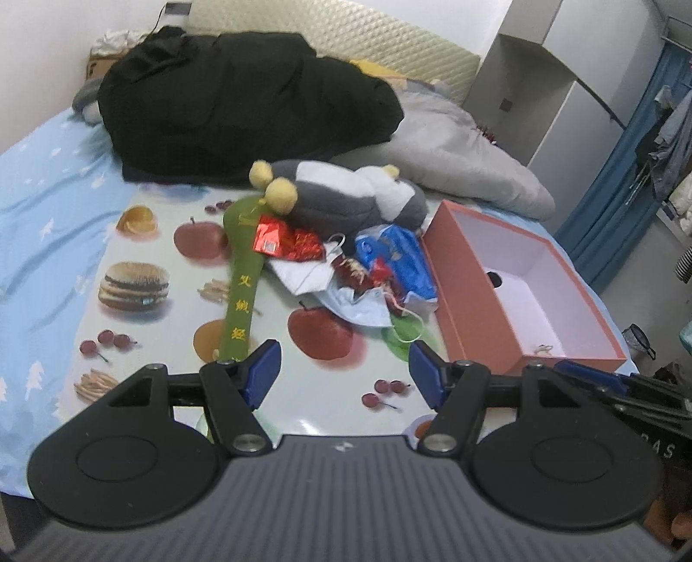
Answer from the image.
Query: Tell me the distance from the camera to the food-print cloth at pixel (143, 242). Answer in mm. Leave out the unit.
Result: 398
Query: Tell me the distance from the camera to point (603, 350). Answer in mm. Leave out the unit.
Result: 433
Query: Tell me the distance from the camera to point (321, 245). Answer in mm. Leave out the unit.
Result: 458
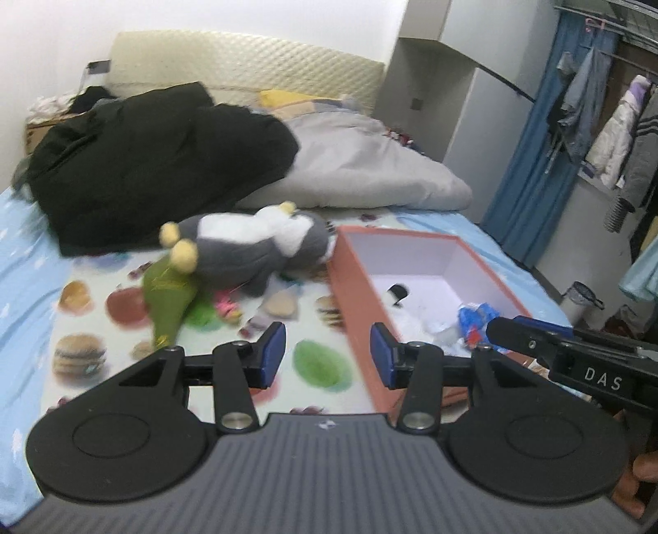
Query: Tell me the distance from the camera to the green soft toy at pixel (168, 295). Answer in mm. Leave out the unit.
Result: 426
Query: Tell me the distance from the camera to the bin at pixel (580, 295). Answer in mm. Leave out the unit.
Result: 1573
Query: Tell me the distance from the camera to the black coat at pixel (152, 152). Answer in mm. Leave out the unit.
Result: 550
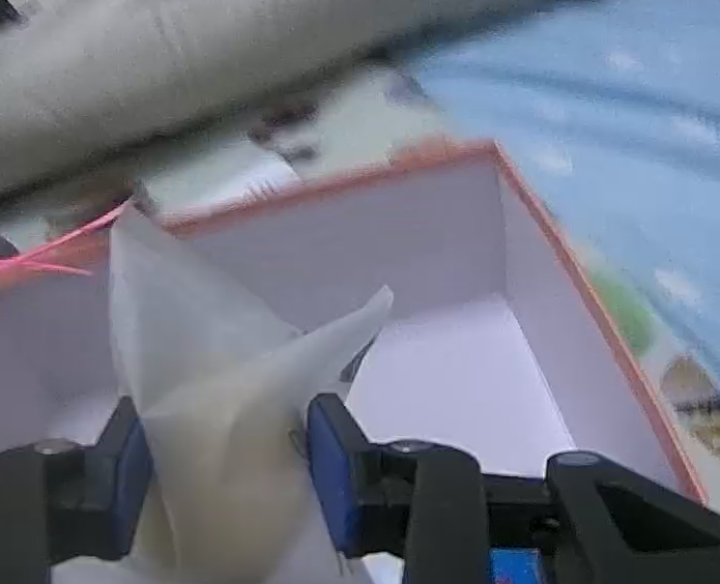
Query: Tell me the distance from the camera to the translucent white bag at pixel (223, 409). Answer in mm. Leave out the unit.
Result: 137
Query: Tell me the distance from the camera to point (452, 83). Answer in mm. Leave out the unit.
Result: 678
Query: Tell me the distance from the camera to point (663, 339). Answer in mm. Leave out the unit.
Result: 441
